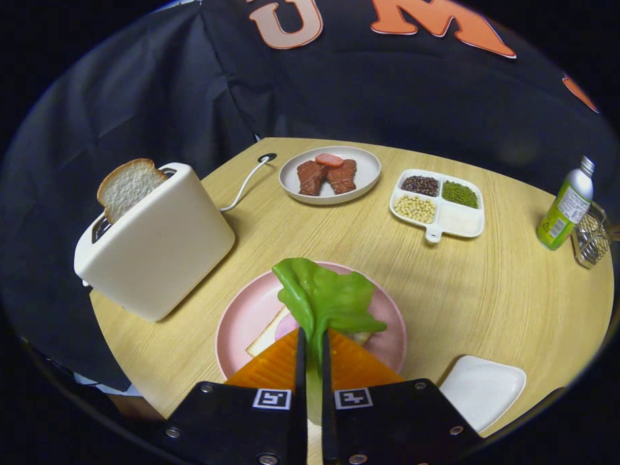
What distance is the greens @ (326, 301) from the camera at?

6.1in

I'm trying to tell which is farther from the camera, the table @ (485, 292) or pixel (384, 187).

pixel (384, 187)

Please tell me the depth of pixel (258, 213) as seen from the camera.

15.9in

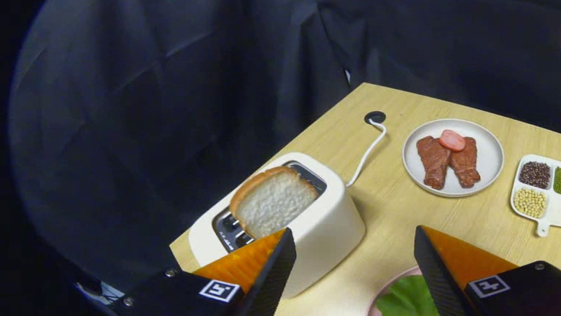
What distance is the dark grommet @ (375, 117) from the camera at?

21.8in

I'm trying to tell which is farther from the camera, the white toaster @ (319, 223) or the pale wooden table @ (392, 212).

the pale wooden table

Please tell me the depth of the pink sausage slice @ (452, 140) as seen from the camera.

14.2in

